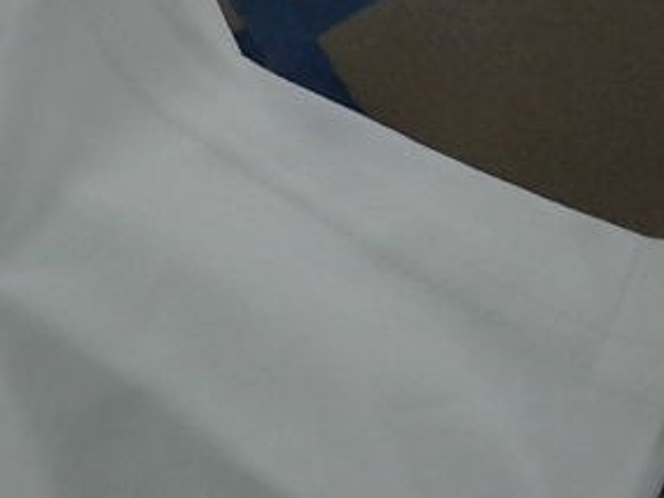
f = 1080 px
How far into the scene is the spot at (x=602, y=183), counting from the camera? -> 185 millimetres
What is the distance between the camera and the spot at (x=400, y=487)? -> 173 millimetres
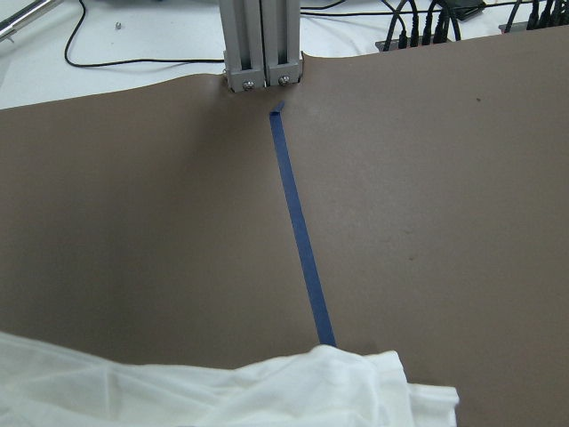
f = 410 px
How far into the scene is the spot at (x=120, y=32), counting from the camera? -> 589 millimetres
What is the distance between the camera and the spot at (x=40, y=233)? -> 313 millimetres
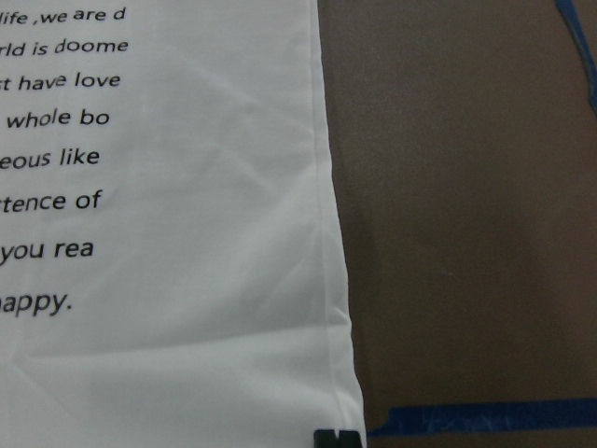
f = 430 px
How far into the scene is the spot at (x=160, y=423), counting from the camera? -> 160 millimetres
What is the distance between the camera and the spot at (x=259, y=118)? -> 210 millimetres
